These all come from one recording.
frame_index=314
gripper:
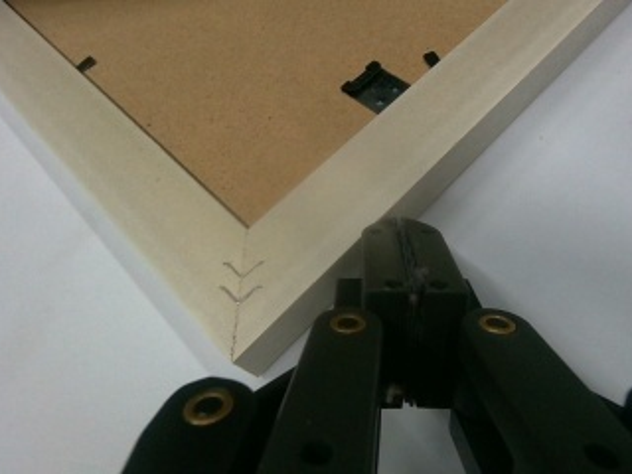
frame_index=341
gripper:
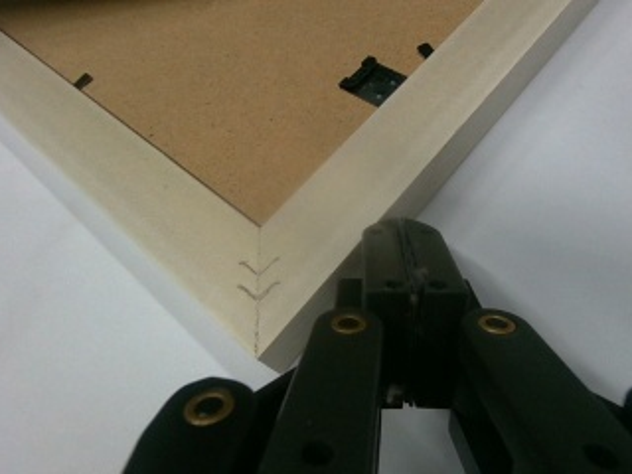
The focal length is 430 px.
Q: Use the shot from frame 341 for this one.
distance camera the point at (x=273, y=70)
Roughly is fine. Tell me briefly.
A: Around 17 centimeters.
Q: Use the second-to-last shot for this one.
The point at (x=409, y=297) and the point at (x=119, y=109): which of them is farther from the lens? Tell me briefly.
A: The point at (x=119, y=109), I'd say.
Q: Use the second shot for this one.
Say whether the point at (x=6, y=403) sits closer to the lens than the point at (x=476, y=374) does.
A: no
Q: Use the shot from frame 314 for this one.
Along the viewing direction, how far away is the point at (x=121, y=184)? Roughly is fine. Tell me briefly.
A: Around 14 centimeters.
